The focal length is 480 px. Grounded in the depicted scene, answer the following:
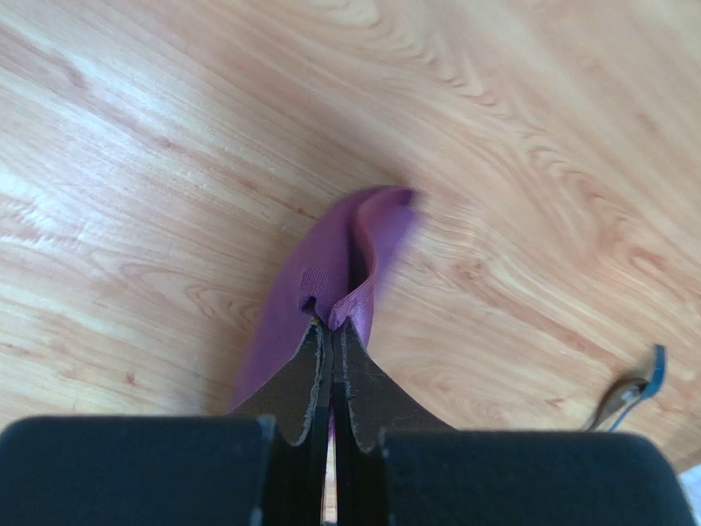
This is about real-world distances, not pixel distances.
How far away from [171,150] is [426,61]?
0.170 metres

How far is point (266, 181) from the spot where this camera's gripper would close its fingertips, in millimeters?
180

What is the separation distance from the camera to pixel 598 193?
39.3 centimetres

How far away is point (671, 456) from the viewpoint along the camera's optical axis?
0.588m

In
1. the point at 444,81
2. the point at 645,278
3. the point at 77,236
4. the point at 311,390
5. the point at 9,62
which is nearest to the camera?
the point at 311,390

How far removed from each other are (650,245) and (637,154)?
3.68 inches

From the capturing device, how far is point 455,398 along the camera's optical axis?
17.15 inches

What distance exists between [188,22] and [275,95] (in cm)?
6.1

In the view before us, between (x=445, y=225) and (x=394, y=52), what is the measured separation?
12.8 centimetres

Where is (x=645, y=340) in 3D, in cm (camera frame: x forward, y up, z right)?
(48.7, -7.9, 30.0)

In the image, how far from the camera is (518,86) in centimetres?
33.5

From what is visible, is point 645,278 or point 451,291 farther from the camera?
point 645,278

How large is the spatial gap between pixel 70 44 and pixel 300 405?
0.848ft

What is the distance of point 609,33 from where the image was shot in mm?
341

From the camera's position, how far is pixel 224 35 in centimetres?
26.7

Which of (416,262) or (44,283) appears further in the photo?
(416,262)

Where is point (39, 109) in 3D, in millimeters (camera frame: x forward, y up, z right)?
(253, 84, -171)

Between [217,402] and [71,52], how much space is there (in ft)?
0.826

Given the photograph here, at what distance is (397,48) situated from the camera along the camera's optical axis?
300 millimetres

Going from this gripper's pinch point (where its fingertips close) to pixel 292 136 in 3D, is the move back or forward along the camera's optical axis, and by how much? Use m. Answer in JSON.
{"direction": "forward", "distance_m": 0.152}

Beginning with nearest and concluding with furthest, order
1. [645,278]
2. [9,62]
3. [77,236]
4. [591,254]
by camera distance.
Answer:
[9,62] → [77,236] → [591,254] → [645,278]

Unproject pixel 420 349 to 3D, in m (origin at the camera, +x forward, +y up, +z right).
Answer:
(0.400, -0.073, 0.059)

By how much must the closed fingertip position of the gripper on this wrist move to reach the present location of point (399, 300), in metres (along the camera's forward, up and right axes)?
(0.225, -0.009, 0.043)

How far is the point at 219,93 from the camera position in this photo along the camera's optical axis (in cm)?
27.8

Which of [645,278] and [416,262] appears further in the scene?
[645,278]

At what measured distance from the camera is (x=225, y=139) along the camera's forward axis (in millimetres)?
289

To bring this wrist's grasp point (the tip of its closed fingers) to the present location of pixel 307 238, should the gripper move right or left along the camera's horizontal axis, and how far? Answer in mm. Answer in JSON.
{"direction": "left", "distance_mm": 24}
